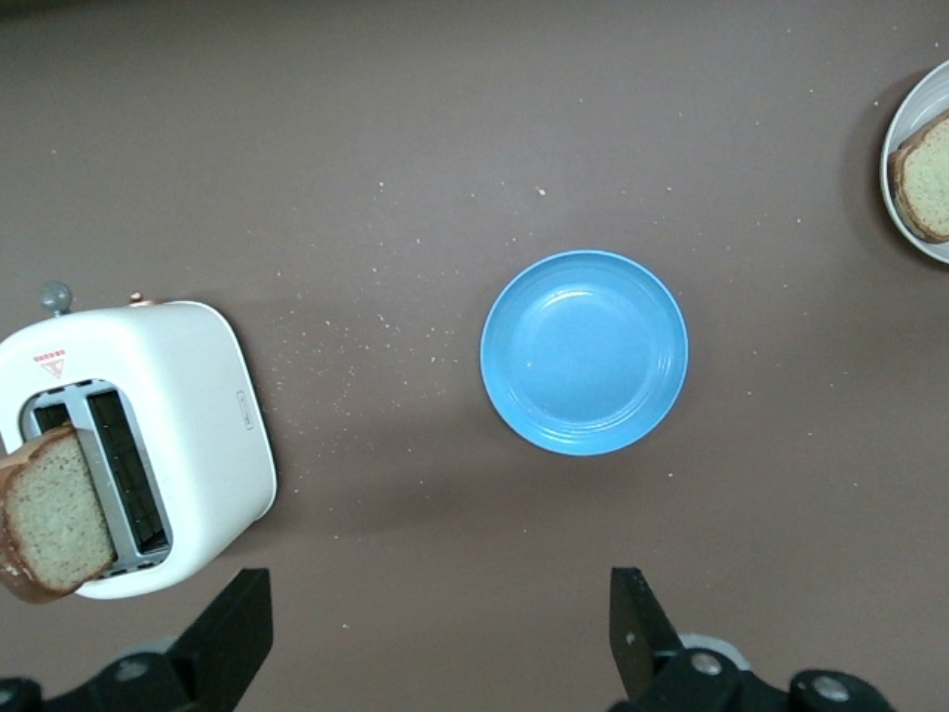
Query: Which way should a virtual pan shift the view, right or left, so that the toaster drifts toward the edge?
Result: right
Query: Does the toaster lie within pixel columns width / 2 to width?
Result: no
